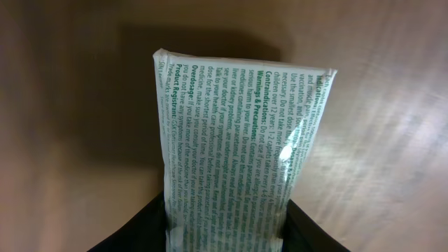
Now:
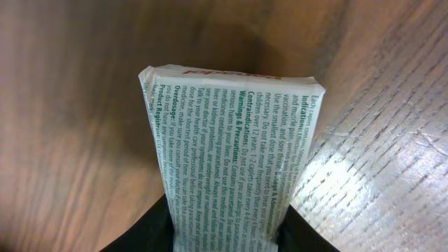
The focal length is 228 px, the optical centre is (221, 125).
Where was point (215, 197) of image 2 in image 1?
moved
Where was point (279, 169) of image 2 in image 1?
moved
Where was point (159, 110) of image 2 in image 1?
moved
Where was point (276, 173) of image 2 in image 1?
moved
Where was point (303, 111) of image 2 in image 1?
moved
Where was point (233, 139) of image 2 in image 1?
moved
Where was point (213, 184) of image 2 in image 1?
moved
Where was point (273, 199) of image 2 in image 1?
moved
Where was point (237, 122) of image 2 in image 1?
moved
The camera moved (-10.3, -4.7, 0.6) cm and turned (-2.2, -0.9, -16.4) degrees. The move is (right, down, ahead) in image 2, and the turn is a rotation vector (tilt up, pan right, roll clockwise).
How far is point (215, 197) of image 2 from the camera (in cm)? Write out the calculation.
In image 1: it moved, so can't triangulate
Depth ≈ 7.0 cm
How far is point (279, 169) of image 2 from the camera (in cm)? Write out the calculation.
In image 1: it moved, so can't triangulate
Depth ≈ 6.6 cm
